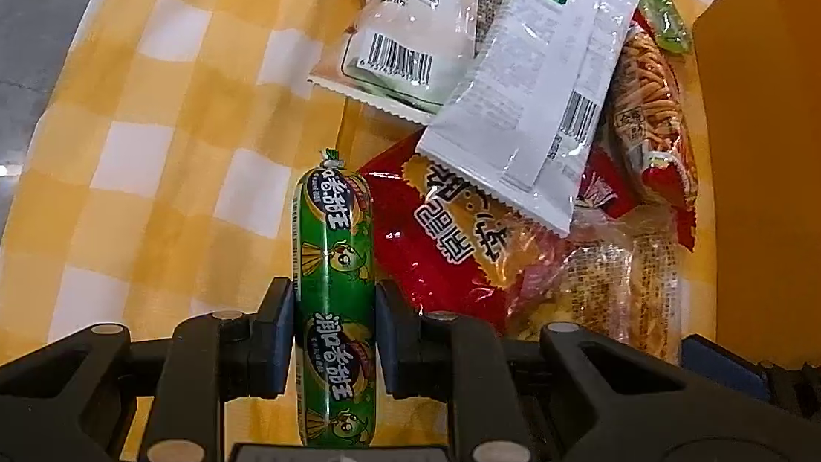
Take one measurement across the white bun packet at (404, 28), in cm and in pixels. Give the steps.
True size: about 4.7 cm
Edge pixels: (360, 13), (474, 52)
Apparent size = sqrt((474 - 360)^2 + (52 - 13)^2) = 120 px
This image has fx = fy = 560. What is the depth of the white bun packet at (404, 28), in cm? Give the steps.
Depth = focal length * true size / apparent size = 560 * 4.7 / 120 = 21.9 cm
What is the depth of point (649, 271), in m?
0.202
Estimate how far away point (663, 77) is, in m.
0.221
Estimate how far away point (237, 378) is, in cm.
9.7
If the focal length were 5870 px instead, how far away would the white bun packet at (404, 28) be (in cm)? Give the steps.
Depth = focal length * true size / apparent size = 5870 * 4.7 / 120 = 229.9 cm
